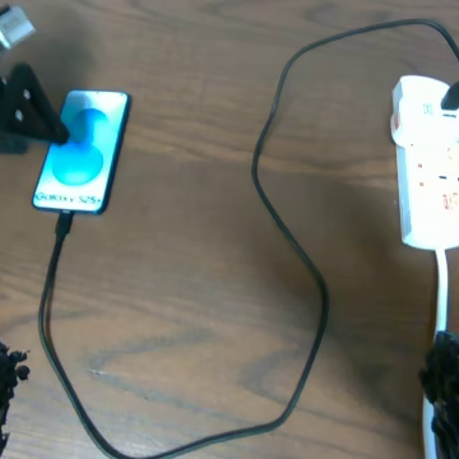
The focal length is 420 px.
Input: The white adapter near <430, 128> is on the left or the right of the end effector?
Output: right
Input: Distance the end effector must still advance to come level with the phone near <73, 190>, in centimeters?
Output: 32.4 centimeters
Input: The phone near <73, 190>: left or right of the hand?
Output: left
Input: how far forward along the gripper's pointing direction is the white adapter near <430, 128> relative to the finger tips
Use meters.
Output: 0.341 meters
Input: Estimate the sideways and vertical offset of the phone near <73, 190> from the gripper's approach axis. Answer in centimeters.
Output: left by 14.0 centimeters and down by 6.8 centimeters
